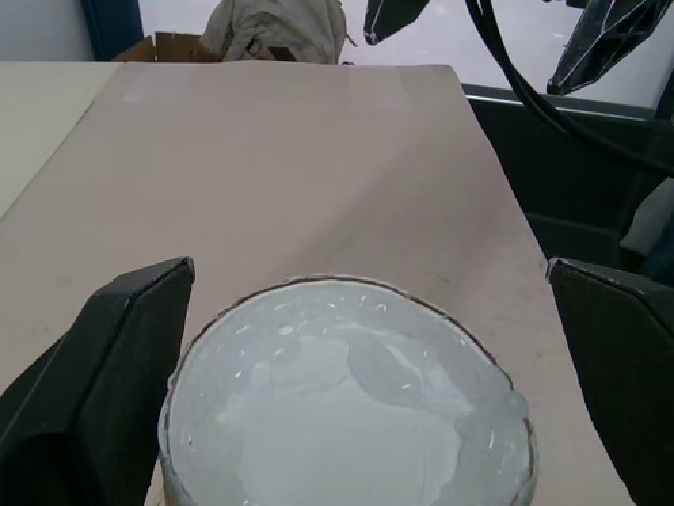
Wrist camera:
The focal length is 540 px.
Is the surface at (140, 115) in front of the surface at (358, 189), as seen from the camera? No.
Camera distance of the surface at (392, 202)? Approximately 0.41m.
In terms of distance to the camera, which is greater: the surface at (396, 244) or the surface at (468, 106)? The surface at (468, 106).
